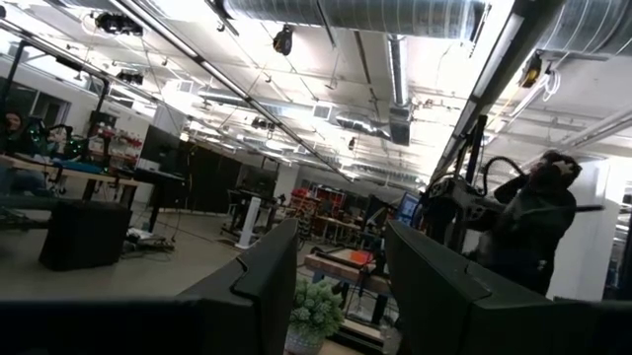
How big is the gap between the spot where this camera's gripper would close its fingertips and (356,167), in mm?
5544

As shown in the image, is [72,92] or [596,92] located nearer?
[596,92]

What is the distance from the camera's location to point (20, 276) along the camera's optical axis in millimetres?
2580

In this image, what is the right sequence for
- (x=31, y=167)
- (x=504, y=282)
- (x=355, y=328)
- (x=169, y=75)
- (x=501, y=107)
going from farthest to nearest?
(x=169, y=75)
(x=501, y=107)
(x=31, y=167)
(x=355, y=328)
(x=504, y=282)

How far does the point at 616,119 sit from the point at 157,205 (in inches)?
219.86

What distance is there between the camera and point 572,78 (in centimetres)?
285.1

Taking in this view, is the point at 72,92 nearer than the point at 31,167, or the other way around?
the point at 31,167

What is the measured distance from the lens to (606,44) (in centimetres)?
172.1

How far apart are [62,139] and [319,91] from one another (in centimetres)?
299.8

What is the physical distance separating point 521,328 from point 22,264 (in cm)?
387.2

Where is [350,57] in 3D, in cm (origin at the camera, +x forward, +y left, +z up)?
(339.3, -33.5, 131.1)

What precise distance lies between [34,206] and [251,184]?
321.3 centimetres

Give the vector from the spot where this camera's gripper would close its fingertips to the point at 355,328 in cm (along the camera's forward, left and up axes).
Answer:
(78.0, -9.2, -39.5)

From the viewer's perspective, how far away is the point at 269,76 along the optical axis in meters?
4.316

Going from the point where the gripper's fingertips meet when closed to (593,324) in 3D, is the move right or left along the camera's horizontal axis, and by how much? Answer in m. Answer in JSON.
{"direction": "right", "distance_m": 0.021}

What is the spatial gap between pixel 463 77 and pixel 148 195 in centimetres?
461.7

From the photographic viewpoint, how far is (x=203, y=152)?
18.305ft

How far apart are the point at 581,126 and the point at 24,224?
6012mm

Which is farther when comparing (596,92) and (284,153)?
(284,153)

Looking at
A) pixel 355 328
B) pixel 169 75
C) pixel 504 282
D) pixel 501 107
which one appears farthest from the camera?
pixel 169 75

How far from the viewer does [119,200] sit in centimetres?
405.4

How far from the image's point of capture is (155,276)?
3341 mm

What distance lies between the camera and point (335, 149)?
18.508 ft

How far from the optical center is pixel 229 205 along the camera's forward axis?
5790 mm

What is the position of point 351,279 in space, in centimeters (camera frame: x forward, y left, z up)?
(149.0, -15.2, -46.1)

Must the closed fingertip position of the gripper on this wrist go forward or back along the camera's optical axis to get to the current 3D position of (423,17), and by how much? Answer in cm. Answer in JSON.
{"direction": "forward", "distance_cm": 180.7}

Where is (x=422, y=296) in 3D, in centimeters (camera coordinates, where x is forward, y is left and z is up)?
(7.8, -2.5, -2.8)
